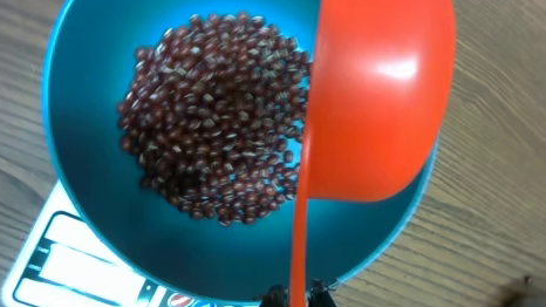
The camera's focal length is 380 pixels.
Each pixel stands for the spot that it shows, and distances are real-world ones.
The Euclidean distance from point <184, 103> to point <292, 131> measures sixty-two millimetres.
Judging by eye, point <184, 103> is one hundred ninety-nine millimetres from the camera.
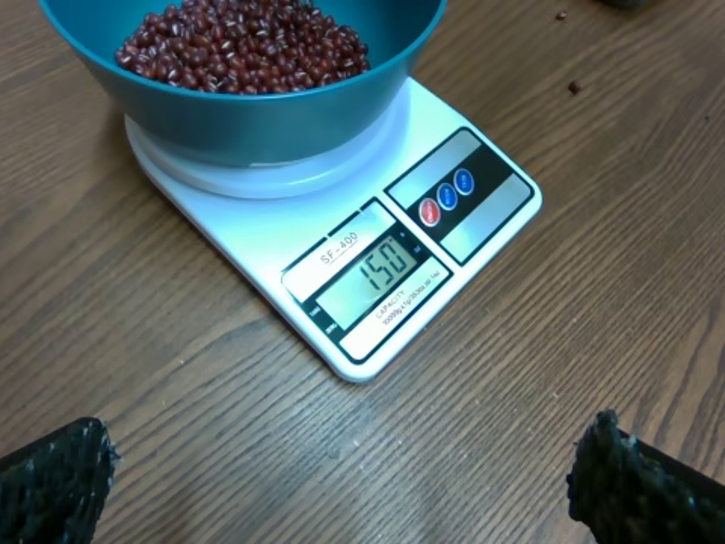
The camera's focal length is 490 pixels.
The Euclidean distance from point <18, 410> to point <135, 325> measures fifty-eight millimetres.
Judging by eye, point <135, 325> is two hundred twenty-nine millimetres from the camera.
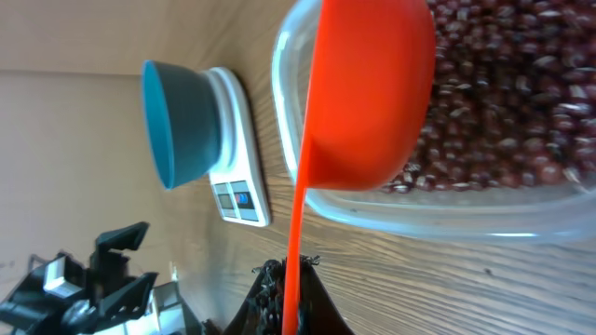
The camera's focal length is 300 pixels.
The Euclidean distance from point <309, 253> to point <380, 275> measures ninety-seven millimetres.
Judging by eye, point <309, 253> is three hundred twenty millimetres from the camera.
